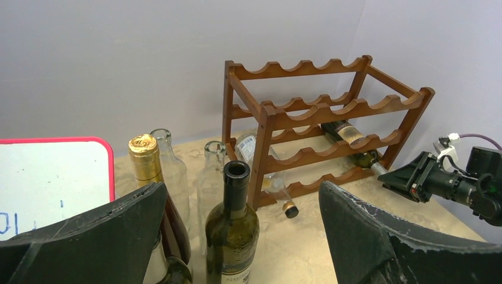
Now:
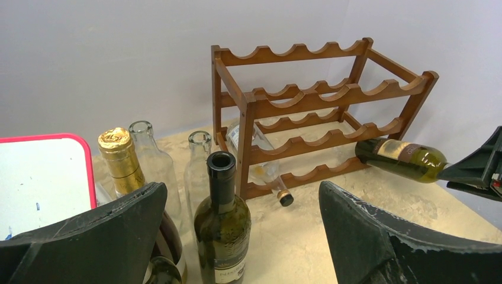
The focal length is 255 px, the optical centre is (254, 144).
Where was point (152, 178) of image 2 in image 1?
[167, 182]
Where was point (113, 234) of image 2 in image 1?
on the gripper
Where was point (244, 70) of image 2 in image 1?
[255, 84]
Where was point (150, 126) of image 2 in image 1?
[169, 134]
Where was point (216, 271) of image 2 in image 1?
[223, 276]
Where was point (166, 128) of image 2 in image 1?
[178, 136]
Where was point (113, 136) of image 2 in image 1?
[141, 142]
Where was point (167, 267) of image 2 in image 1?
[180, 267]
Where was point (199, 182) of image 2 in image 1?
[210, 189]
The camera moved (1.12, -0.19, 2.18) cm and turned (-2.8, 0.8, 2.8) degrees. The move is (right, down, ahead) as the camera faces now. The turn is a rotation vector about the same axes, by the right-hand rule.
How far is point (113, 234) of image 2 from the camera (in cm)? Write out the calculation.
Match in image 1: it moves with the camera, so can't triangulate
Estimated depth ≈ 9.4 cm
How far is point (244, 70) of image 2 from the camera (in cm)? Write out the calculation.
Match in image 1: (255, 84)
Lens distortion: small
With the camera's turn undone = (255, 84) rotated by (2.8, -0.8, -2.8) degrees = (248, 71)
Shift in x = 248 − 244 = 4 px, too small to triangulate
Estimated depth ≈ 71.5 cm
